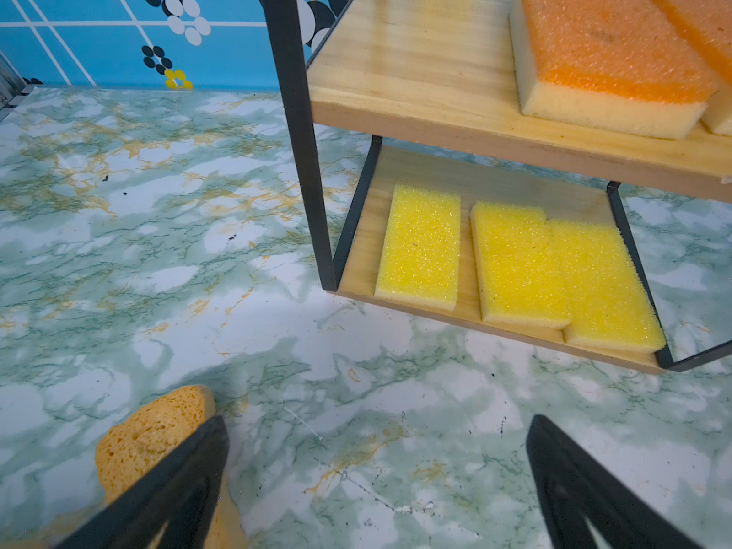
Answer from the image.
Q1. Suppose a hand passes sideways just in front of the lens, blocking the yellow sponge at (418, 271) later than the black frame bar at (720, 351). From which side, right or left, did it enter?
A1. right

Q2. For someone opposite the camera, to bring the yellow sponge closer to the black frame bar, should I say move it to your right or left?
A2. left

